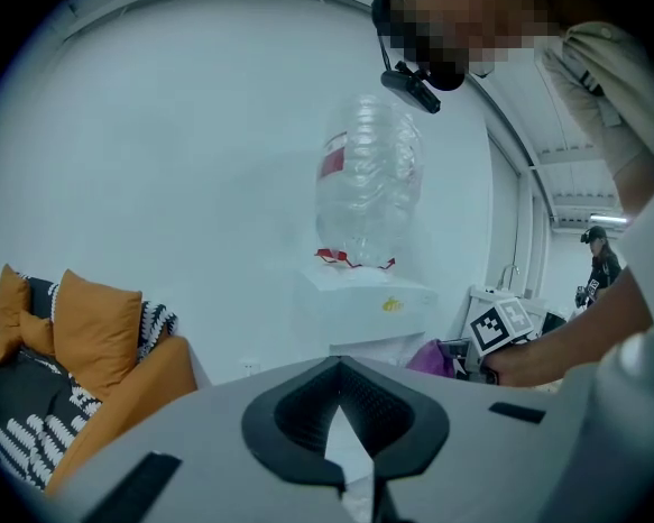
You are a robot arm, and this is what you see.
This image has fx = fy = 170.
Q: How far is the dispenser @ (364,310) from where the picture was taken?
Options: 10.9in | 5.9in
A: 10.9in
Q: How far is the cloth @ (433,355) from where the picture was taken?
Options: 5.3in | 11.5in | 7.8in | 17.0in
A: 11.5in
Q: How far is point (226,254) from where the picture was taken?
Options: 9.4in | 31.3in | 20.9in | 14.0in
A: 20.9in
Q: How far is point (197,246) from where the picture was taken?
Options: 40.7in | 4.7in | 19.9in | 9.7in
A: 19.9in
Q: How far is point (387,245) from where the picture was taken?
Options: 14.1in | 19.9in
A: 14.1in
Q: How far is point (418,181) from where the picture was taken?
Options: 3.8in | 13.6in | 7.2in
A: 13.6in
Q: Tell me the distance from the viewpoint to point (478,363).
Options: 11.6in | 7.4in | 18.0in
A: 7.4in
